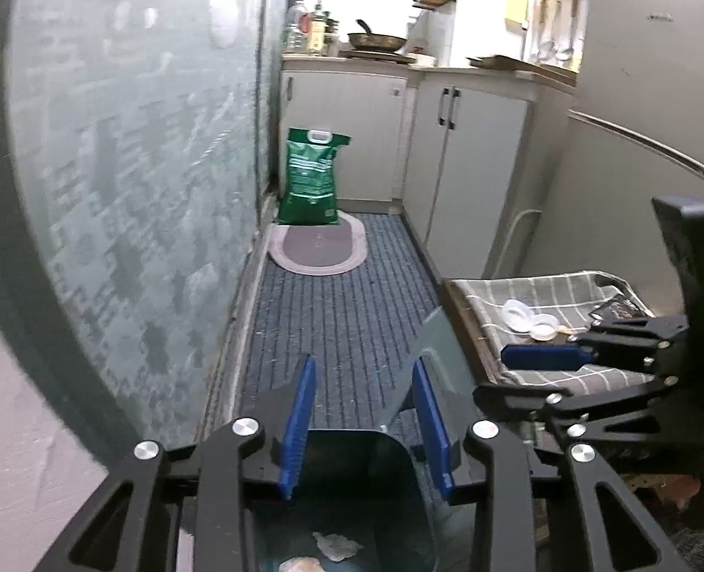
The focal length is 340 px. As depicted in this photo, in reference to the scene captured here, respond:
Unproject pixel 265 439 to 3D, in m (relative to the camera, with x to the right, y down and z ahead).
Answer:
(-0.022, 0.039, 0.078)

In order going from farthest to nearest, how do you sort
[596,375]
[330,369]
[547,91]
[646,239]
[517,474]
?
[330,369] > [547,91] > [646,239] > [596,375] > [517,474]

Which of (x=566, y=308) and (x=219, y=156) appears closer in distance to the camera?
(x=566, y=308)

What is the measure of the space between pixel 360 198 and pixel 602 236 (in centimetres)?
124.2

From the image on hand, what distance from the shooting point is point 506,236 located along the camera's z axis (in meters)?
0.72

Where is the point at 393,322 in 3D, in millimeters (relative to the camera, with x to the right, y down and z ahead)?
(123, 109, 1001)

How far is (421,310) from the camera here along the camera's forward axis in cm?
105.6

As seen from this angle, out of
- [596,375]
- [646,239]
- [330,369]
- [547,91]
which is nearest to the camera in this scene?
[596,375]

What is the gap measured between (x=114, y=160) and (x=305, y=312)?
788 mm

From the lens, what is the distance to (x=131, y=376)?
0.30m

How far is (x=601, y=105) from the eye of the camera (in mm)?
414

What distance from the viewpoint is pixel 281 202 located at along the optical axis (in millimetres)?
1445

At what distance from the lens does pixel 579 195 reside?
20.11 inches

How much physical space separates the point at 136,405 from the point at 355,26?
1.94 meters

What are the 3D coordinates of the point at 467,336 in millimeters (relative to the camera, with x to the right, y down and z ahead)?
(109, 49, 305)

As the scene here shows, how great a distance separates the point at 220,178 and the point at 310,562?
74.4cm

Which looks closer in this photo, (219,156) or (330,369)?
(219,156)

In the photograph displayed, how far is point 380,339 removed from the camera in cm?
93.9

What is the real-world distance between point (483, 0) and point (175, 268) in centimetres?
160.9

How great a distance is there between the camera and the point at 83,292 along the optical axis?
220 millimetres

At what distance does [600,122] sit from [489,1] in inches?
45.88

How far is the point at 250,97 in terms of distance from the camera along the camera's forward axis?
789 millimetres
